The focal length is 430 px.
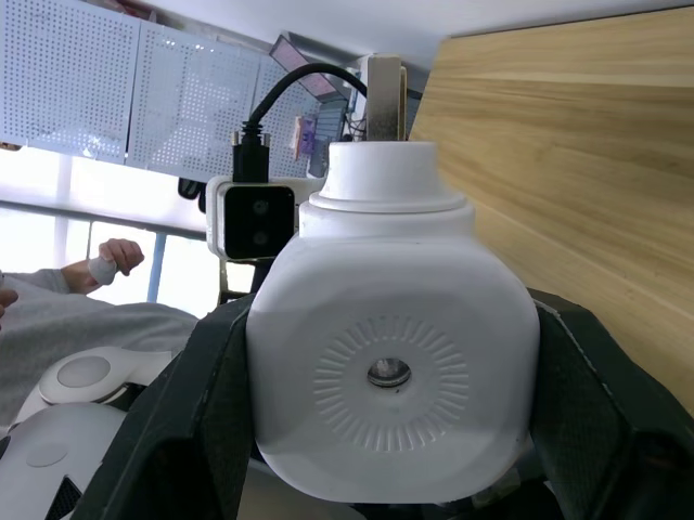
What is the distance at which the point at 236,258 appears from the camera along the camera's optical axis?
0.222 meters

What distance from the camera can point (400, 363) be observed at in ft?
0.274

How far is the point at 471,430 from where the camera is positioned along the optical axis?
8.4 cm

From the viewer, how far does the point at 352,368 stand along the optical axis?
3.18 inches

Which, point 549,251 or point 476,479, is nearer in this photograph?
point 476,479

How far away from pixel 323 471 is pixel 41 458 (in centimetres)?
22.3

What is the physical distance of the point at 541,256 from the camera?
0.402 m

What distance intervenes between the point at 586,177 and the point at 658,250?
3.63 inches

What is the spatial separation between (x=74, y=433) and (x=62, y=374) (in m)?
0.103

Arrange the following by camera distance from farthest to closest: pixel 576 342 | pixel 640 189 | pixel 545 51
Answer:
pixel 545 51
pixel 640 189
pixel 576 342

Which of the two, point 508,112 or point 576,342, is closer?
point 576,342

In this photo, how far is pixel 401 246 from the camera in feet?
0.250

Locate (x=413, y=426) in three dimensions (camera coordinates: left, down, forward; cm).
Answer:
(-1.3, 3.3, 8.4)

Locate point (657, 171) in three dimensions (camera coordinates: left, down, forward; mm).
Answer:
(-226, -66, 306)

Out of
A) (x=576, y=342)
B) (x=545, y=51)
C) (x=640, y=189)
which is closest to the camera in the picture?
(x=576, y=342)

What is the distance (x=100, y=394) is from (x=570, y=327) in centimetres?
34.5

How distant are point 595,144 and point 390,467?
36.7 cm

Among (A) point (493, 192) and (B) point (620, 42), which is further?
(A) point (493, 192)

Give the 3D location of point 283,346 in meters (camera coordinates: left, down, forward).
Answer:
(0.012, 0.016, 0.078)

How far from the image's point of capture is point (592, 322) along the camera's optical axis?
0.073m

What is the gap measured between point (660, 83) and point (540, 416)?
1.129 feet

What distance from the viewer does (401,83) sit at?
0.091 meters

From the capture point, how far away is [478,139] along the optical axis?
511 mm
